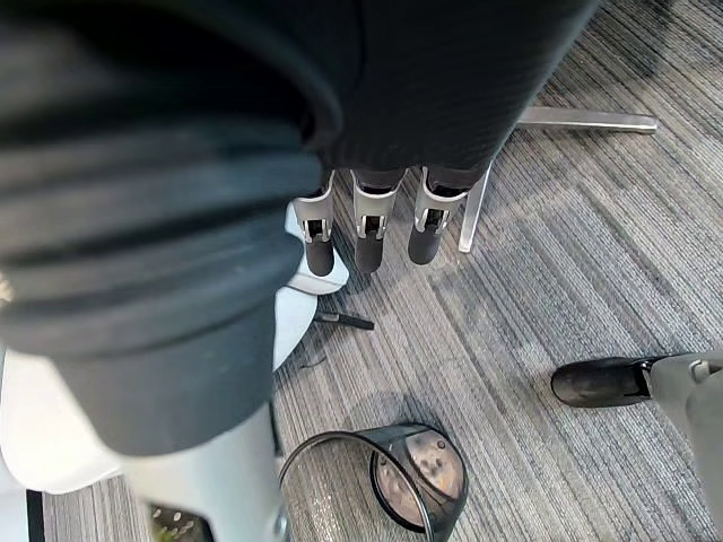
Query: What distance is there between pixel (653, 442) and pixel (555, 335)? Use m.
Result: Around 0.177 m
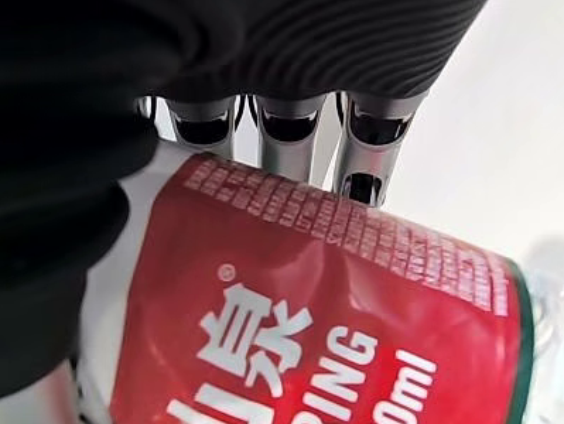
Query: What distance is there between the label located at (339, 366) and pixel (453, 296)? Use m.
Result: Around 0.028 m
